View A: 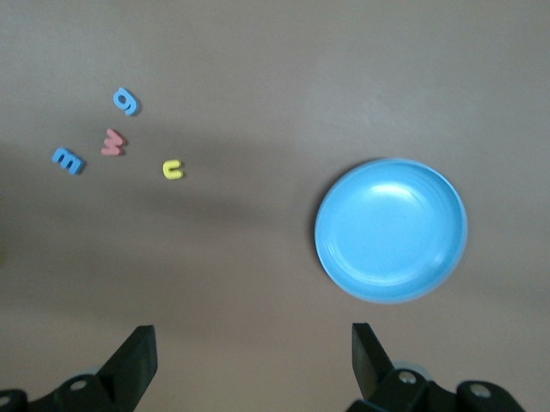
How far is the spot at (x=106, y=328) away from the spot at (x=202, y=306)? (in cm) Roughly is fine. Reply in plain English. The spot at (x=106, y=328) and the spot at (x=202, y=306) are 16 centimetres apart.
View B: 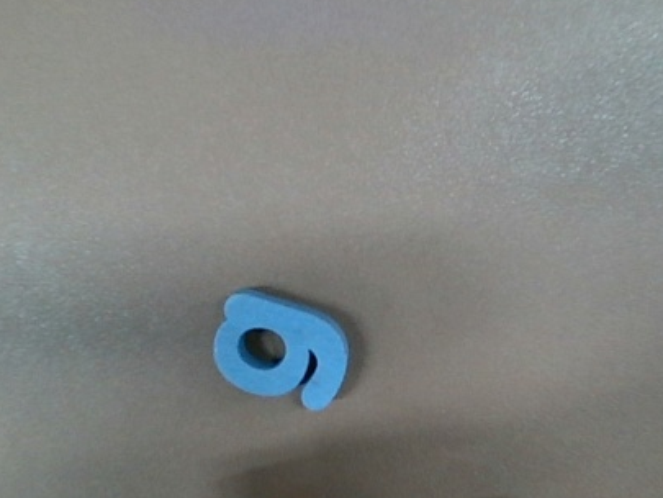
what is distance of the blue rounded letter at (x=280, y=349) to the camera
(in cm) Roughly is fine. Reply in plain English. The distance between the lens and the blue rounded letter at (x=280, y=349) is 16 centimetres.
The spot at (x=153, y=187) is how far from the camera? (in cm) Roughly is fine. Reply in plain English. The picture puts the spot at (x=153, y=187) at a depth of 16 centimetres.
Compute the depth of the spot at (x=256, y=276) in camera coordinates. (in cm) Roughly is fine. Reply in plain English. The spot at (x=256, y=276) is at a depth of 16 centimetres.
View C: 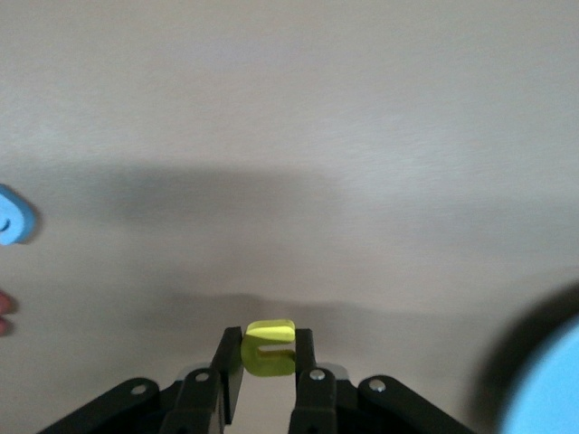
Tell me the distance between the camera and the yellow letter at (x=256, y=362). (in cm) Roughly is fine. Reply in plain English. The yellow letter at (x=256, y=362) lies at roughly 15 centimetres from the camera.
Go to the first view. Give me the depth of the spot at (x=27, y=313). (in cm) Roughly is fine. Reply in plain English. The distance from the camera to the spot at (x=27, y=313) is 52 centimetres.
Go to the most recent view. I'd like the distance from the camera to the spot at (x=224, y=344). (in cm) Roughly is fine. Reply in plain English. The distance from the camera to the spot at (x=224, y=344) is 14 centimetres.
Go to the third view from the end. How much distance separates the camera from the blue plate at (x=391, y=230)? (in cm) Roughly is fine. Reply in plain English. The distance from the camera to the blue plate at (x=391, y=230) comes out to 45 centimetres.
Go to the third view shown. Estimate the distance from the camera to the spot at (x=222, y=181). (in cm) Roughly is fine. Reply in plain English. Looking through the camera, the spot at (x=222, y=181) is about 19 centimetres away.
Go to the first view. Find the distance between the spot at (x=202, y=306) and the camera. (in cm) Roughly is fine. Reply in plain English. The spot at (x=202, y=306) is at a depth of 50 centimetres.
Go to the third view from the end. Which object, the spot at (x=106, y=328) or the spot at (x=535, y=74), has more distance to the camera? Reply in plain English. Given the spot at (x=106, y=328) and the spot at (x=535, y=74), the farther one from the lens is the spot at (x=106, y=328).
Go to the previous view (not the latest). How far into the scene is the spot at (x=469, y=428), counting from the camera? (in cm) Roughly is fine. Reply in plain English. In camera coordinates, the spot at (x=469, y=428) has a depth of 16 centimetres.
